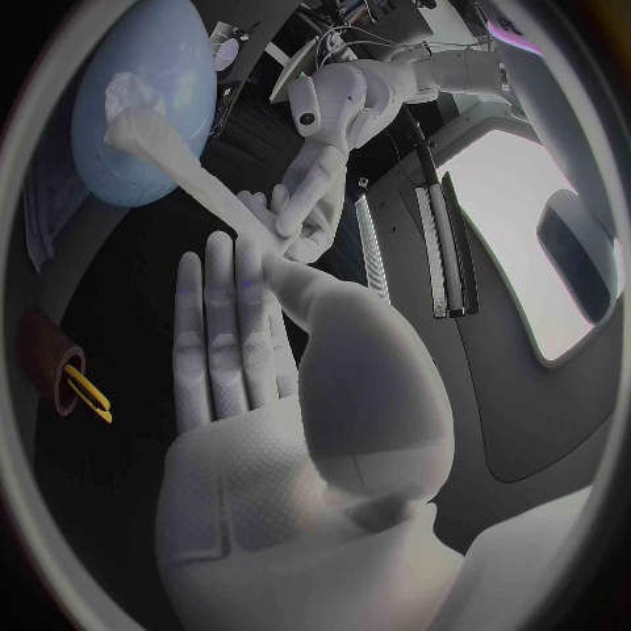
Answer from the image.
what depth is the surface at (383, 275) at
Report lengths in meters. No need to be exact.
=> 1.97
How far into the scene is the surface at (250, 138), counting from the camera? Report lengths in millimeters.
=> 1202
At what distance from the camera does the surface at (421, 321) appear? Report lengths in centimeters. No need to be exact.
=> 144
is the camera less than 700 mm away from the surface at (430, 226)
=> yes
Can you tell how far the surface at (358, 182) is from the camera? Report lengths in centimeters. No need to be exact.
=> 260
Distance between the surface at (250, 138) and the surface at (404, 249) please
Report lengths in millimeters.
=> 1813
